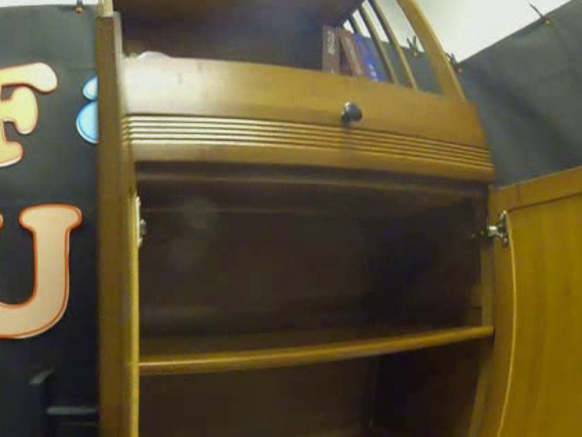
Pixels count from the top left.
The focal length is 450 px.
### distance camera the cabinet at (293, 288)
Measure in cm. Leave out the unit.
89

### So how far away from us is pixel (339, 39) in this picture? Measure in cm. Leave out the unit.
88

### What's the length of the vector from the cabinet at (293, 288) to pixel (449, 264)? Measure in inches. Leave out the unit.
13

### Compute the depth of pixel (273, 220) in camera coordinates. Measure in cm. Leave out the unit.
89

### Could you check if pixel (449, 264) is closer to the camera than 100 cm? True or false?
True.

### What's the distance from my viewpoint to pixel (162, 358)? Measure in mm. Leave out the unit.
429

